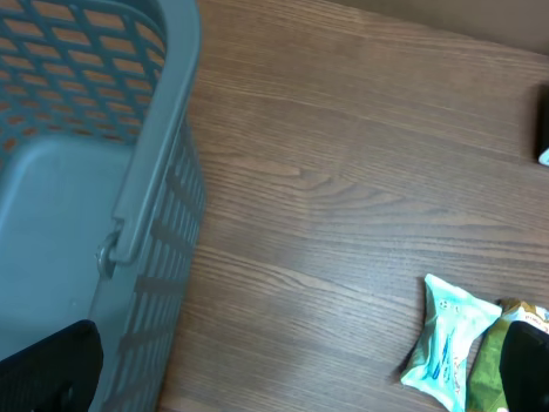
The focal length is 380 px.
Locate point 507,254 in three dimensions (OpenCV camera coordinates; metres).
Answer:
(0.279, 0.058, 0.439)

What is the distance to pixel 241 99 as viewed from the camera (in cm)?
50.1

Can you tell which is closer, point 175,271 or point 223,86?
point 175,271

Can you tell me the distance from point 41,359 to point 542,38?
0.627 meters

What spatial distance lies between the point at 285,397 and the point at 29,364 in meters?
0.383

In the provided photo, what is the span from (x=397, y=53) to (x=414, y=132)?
118mm

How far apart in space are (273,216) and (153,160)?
0.283 metres

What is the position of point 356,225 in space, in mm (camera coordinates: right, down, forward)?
(98, 24, 453)

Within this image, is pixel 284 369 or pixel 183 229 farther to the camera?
pixel 284 369

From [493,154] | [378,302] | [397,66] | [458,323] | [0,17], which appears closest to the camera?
[0,17]

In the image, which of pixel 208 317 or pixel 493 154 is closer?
pixel 208 317

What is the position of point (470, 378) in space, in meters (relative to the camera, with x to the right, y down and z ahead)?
(0.213, 0.187, 0.398)

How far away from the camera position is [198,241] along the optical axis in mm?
455

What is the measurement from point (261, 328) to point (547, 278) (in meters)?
0.341

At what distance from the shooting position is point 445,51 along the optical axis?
51.0 centimetres

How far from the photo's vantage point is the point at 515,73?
49.8 centimetres

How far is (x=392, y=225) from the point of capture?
17.79 inches

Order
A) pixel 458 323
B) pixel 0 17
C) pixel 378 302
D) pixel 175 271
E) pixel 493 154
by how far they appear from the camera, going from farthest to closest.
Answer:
1. pixel 493 154
2. pixel 378 302
3. pixel 458 323
4. pixel 175 271
5. pixel 0 17

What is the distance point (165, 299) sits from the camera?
0.341 metres

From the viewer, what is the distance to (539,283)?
429 millimetres

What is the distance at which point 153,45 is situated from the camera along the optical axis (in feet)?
0.877

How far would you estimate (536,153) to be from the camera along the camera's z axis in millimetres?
468

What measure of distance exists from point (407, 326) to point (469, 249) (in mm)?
120
